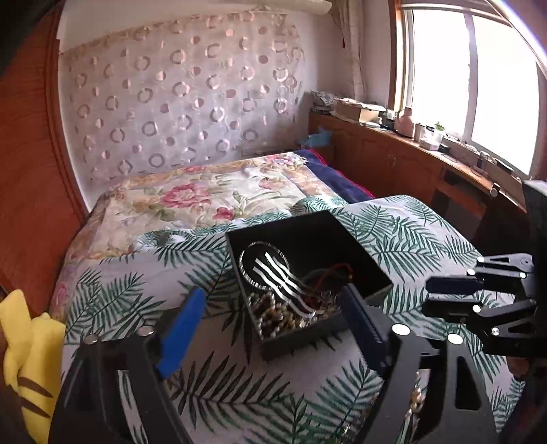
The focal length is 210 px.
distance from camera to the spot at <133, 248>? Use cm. 57.7
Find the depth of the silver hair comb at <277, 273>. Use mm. 218
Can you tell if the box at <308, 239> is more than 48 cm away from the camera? No
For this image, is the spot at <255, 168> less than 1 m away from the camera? No
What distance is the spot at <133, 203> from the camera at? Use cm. 91.2
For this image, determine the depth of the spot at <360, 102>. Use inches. 59.5
